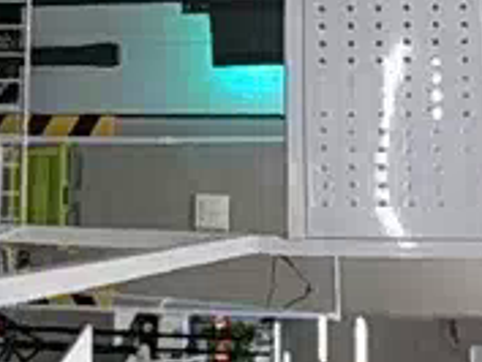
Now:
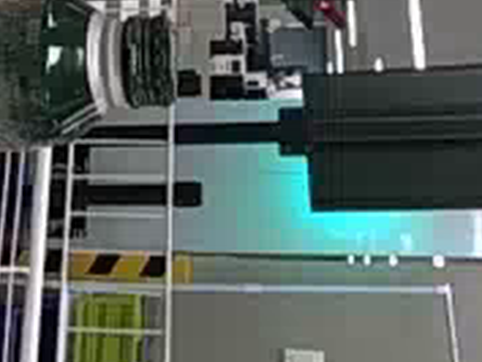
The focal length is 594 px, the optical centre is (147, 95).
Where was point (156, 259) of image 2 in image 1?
[84, 119]
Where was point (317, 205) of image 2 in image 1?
[219, 60]
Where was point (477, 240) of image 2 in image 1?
hidden
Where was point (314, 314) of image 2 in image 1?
[222, 164]
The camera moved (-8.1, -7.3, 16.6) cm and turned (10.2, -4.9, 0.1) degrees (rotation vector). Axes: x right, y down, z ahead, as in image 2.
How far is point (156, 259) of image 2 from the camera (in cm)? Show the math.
Match in image 1: (84, 119)
Lens distortion: small
Without the rotation = (84, 119) rotated by (-10.2, 4.9, -0.1) degrees = (134, 227)
Shift in y = 227 - 259 = -32 px
Pixels from centre = 227 - 95 = 132 px
Depth = (focal length * move down - pixels from centre * move ahead) / shift = (594 * (-7.3) - 132 * 16.6) / (-32) = (-4336.2 - 2191.2) / (-32) = -6527.4 / (-32) = 204.0 cm
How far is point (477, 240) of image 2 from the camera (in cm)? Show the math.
Match in image 1: hidden, so can't triangulate
Depth: about 192.9 cm
